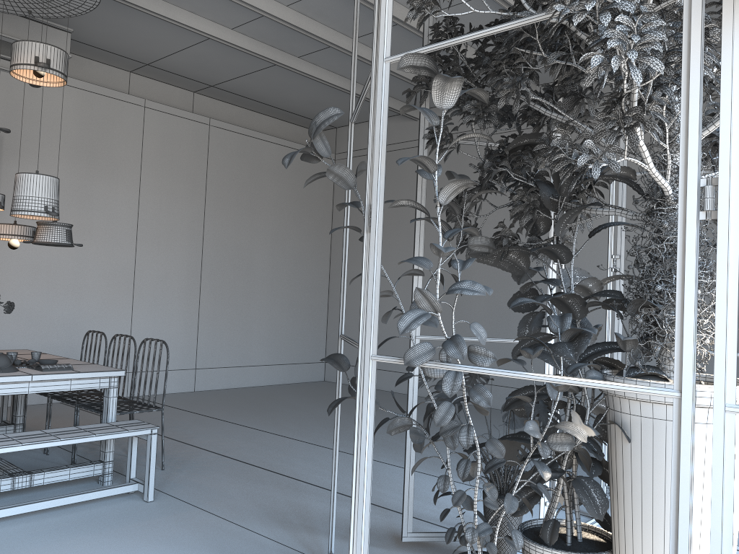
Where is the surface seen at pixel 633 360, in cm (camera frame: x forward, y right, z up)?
(249, 103, -32)

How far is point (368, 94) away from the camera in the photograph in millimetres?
8849

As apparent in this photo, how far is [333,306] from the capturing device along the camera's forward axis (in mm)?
10776

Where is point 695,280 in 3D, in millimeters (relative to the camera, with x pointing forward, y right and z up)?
(1641, 836, -10)

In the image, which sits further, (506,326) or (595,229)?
(506,326)

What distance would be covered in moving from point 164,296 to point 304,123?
3980 millimetres

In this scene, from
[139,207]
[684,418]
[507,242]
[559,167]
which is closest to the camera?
[684,418]

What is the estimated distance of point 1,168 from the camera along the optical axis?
7081 millimetres

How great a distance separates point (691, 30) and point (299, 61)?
22.1 ft

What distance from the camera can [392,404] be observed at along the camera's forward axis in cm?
859

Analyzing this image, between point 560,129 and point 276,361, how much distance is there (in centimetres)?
833

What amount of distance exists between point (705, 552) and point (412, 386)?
5.17 ft

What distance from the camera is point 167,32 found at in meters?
7.31

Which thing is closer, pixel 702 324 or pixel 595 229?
pixel 702 324

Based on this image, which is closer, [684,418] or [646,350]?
[684,418]

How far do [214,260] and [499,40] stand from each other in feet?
23.3

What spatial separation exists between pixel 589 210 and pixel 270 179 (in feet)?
25.0

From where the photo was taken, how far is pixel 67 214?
7.62 metres

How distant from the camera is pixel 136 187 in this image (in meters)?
8.27

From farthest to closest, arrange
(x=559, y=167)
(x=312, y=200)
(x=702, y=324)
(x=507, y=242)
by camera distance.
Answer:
(x=312, y=200) > (x=507, y=242) > (x=702, y=324) > (x=559, y=167)

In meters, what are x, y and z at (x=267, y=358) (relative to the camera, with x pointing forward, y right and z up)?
(9.89, -1.58, -1.27)

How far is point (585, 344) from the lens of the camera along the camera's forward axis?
2264mm

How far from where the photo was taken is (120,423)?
13.7 feet
